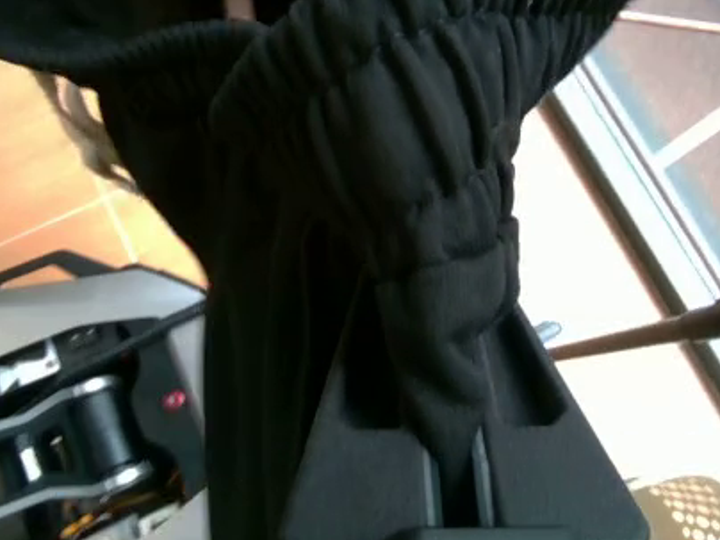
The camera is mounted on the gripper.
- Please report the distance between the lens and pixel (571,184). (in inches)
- Its depth is about 47 inches.
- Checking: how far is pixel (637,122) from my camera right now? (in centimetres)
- I'd estimate 117 centimetres.
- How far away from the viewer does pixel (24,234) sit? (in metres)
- Roughly 1.13 metres from the viewpoint.
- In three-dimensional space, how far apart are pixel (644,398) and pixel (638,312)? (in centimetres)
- ~17 centimetres
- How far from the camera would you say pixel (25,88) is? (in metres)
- Maybe 1.20 metres.
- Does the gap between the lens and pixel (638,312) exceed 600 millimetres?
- yes
